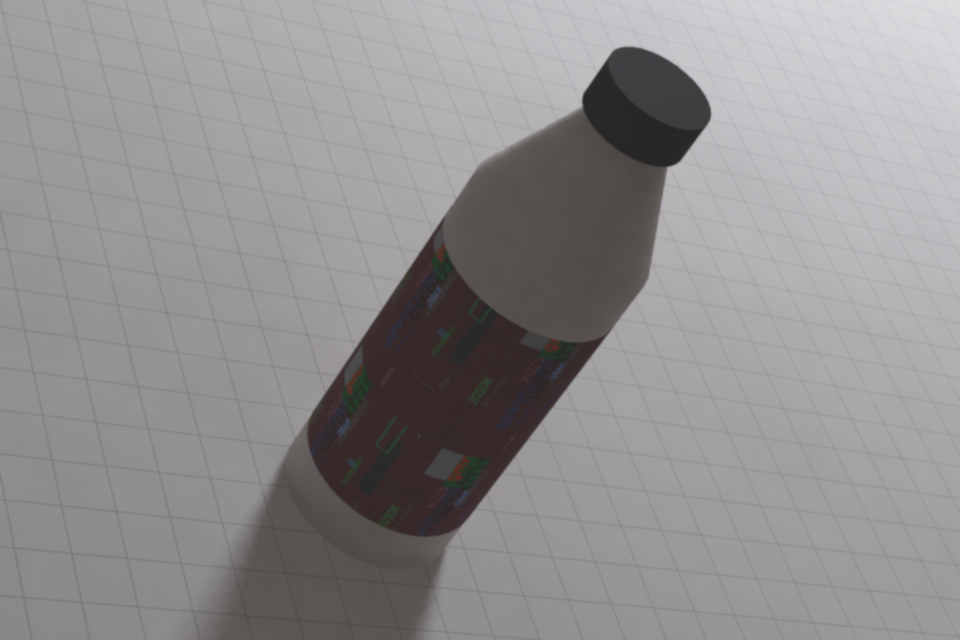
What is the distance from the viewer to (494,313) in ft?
1.986

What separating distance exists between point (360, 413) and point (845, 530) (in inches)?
8.54

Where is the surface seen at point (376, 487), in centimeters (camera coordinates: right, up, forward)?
(-2.8, -4.6, 64.5)

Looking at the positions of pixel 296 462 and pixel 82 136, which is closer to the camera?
pixel 296 462

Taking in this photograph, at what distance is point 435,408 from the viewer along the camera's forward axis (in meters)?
0.626

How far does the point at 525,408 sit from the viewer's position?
2.060 ft

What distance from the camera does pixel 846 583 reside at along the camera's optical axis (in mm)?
767

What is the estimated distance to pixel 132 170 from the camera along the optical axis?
2.404ft

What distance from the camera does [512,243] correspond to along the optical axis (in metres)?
0.596

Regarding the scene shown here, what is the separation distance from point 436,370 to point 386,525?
2.19 inches

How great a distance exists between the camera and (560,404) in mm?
758

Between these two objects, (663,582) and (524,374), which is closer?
(524,374)

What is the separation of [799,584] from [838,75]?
33.0 cm

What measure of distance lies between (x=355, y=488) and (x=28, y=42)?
0.202 meters

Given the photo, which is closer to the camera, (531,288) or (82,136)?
(531,288)

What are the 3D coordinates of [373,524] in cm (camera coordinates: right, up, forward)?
(-2.9, -5.6, 65.3)

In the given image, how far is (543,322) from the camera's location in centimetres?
60.4

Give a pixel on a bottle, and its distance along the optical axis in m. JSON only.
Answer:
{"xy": [495, 318], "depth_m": 0.606}
